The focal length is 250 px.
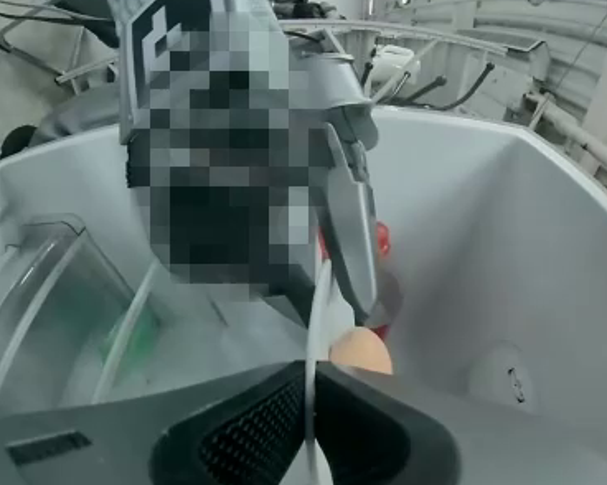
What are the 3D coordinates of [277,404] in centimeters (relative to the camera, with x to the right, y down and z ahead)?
(-1.0, 6.0, 8.3)

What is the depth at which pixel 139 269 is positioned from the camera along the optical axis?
1.283ft

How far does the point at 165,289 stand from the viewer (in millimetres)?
433

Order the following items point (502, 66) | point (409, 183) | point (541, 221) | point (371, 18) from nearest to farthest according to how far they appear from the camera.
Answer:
point (541, 221), point (409, 183), point (502, 66), point (371, 18)

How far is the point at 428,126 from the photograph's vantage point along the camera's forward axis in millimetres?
222

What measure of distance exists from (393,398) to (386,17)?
497.7 centimetres

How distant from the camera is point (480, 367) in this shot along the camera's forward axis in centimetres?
25.0

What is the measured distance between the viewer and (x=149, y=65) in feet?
0.238

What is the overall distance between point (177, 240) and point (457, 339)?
0.381m

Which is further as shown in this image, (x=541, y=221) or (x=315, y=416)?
(x=541, y=221)

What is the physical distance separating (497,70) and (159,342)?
2.455 meters

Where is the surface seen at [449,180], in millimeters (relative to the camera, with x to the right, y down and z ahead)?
(168, -72, 260)

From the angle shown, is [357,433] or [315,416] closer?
[357,433]

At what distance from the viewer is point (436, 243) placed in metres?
0.327

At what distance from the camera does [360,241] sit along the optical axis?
0.131m

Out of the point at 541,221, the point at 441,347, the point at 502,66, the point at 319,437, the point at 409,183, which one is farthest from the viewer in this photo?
the point at 502,66

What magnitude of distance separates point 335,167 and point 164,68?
3.41 inches

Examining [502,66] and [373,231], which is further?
[502,66]

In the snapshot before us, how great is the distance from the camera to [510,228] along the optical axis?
22.9cm

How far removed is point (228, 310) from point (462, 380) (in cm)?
41.7

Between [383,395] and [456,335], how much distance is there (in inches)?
12.93

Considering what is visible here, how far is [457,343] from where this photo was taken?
314mm

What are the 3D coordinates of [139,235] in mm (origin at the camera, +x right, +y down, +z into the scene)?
(-242, -11, 334)
